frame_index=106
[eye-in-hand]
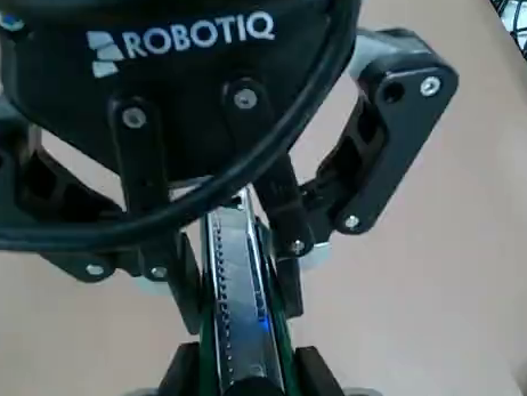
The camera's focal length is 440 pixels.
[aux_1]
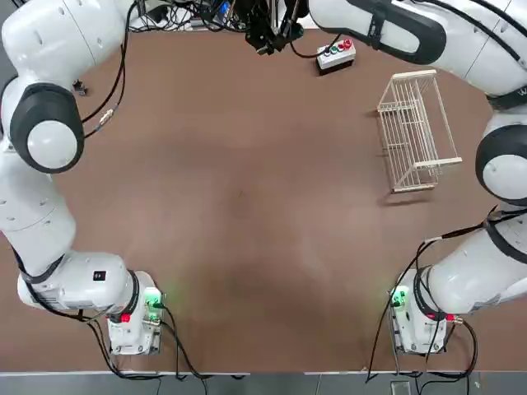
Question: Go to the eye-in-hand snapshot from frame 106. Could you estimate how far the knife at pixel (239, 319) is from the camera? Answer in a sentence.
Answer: The image puts the knife at pixel (239, 319) at a depth of 13.9 cm.

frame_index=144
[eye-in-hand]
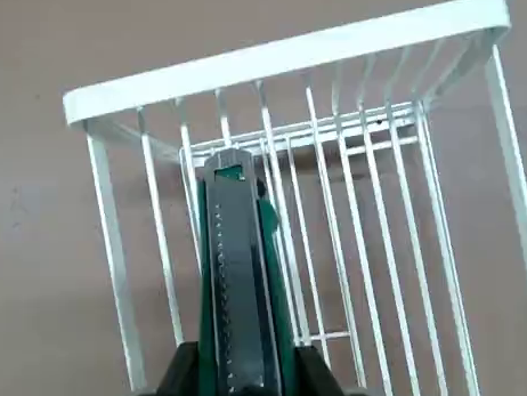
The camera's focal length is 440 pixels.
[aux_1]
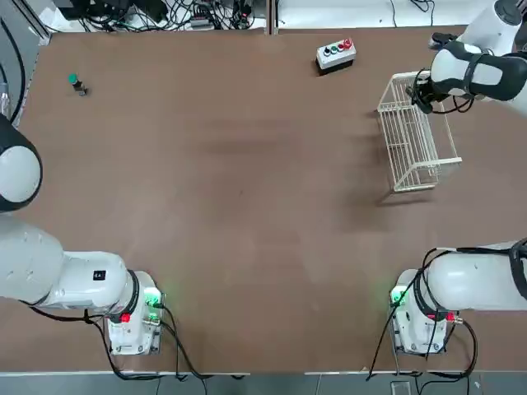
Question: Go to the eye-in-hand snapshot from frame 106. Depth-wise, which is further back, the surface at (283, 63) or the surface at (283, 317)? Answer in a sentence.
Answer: For the surface at (283, 63) versus the surface at (283, 317), the deeper object is the surface at (283, 317).

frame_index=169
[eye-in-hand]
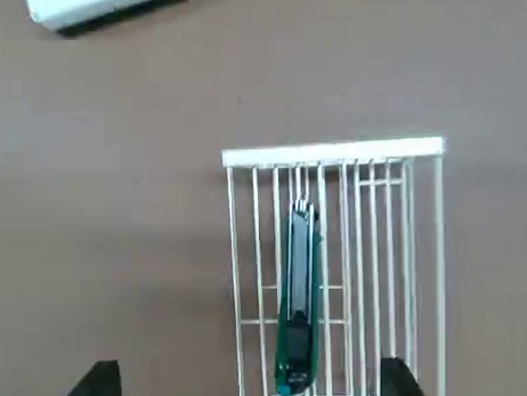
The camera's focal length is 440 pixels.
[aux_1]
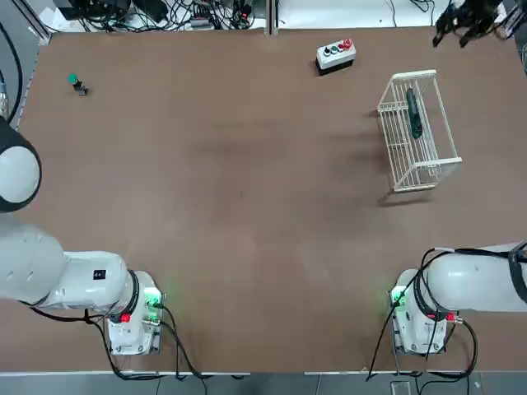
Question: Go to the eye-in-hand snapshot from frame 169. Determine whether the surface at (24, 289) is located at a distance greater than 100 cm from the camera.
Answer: No.

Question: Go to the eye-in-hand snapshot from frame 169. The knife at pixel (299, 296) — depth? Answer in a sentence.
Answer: The knife at pixel (299, 296) appears at a camera distance of 38.4 cm.

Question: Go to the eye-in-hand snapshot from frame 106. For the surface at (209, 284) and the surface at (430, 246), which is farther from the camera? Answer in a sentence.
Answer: Between the surface at (209, 284) and the surface at (430, 246), the greater distance from the camera belongs to the surface at (430, 246).

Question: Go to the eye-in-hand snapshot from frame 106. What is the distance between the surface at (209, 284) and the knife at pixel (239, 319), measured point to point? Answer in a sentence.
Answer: The segment joining the surface at (209, 284) and the knife at pixel (239, 319) has a length of 1.9 cm.

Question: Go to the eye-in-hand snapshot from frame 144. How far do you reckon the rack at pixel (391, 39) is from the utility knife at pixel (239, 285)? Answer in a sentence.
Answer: From the rack at pixel (391, 39) to the utility knife at pixel (239, 285) it is 10.4 cm.

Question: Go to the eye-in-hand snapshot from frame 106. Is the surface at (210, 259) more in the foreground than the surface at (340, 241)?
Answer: Yes.

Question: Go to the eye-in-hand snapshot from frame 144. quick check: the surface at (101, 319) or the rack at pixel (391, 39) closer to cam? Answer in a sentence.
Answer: Between the surface at (101, 319) and the rack at pixel (391, 39), the lens is nearest to the rack at pixel (391, 39).

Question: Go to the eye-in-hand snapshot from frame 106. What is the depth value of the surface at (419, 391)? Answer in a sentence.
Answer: The surface at (419, 391) appears at a camera distance of 53.2 cm.

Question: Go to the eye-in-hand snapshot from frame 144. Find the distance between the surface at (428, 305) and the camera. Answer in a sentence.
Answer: Relative to the camera, the surface at (428, 305) sits at a depth of 28.9 cm.

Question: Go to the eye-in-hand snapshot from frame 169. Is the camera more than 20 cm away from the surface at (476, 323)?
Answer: Yes.

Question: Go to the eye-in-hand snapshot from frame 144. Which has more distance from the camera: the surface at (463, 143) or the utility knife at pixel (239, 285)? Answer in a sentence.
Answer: For the utility knife at pixel (239, 285) versus the surface at (463, 143), the deeper object is the surface at (463, 143).

